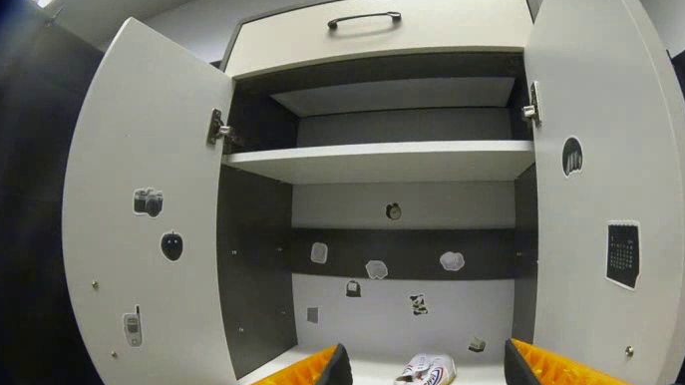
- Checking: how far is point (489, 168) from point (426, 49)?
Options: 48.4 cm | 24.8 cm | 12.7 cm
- 24.8 cm
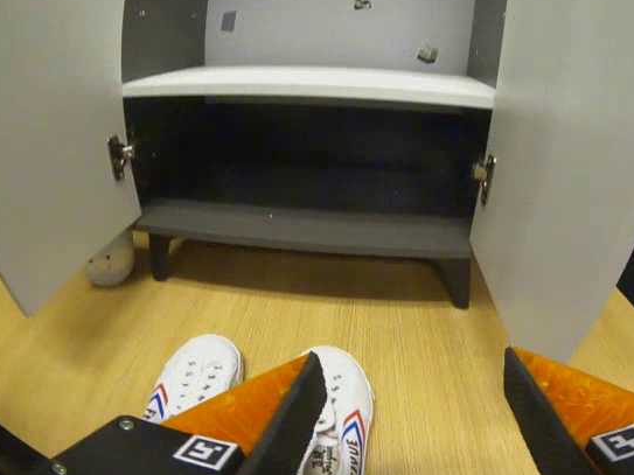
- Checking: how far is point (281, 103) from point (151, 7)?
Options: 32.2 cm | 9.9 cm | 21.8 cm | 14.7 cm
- 32.2 cm
